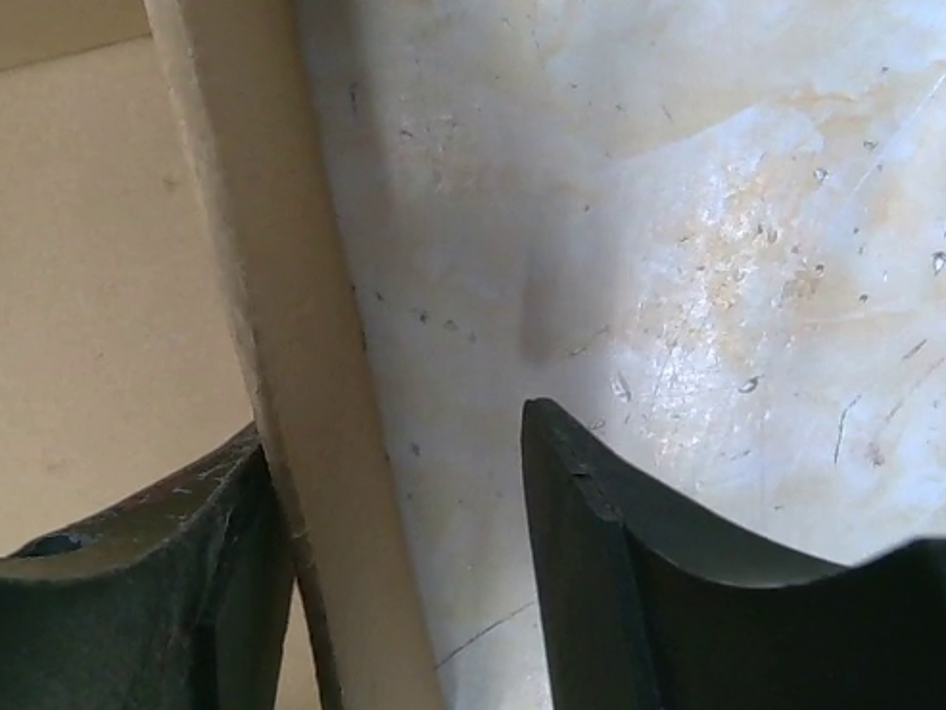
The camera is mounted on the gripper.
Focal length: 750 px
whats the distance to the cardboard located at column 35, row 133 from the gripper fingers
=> It's 10.3 cm.
